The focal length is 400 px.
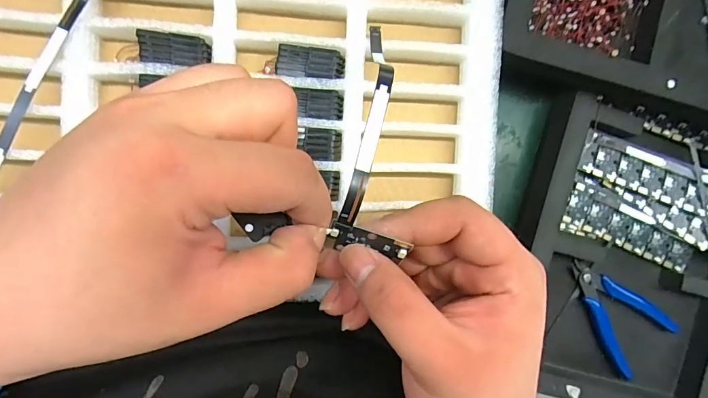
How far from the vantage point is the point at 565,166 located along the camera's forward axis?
33.1 centimetres

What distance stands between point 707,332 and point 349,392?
1.164ft

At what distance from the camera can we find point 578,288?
0.356 m

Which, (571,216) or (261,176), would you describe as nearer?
(261,176)

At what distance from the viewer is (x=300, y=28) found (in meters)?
0.265

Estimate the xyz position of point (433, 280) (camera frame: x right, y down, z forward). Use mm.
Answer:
(40, 41, 198)

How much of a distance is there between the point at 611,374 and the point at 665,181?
0.597 feet

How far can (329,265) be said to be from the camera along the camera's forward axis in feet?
0.584

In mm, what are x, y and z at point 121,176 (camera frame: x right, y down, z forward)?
(-64, -6, 110)

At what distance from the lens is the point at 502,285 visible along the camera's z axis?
0.169m

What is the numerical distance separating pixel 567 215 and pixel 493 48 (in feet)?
0.581

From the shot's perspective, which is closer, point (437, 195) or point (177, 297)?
point (177, 297)

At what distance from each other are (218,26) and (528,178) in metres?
0.282

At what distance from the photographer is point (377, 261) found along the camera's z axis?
0.167 metres

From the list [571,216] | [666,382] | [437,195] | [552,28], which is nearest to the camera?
[437,195]

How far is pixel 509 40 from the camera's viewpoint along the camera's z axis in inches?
11.42

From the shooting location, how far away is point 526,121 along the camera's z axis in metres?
0.357

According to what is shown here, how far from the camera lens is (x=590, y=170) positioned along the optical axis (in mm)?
347

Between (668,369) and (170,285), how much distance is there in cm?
46.3

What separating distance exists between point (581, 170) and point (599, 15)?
0.404 ft

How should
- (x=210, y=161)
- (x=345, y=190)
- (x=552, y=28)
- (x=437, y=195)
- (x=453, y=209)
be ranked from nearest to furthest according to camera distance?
1. (x=210, y=161)
2. (x=453, y=209)
3. (x=345, y=190)
4. (x=437, y=195)
5. (x=552, y=28)

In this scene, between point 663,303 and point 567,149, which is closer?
point 567,149

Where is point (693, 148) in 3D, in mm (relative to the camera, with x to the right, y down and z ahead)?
(297, -44, 350)
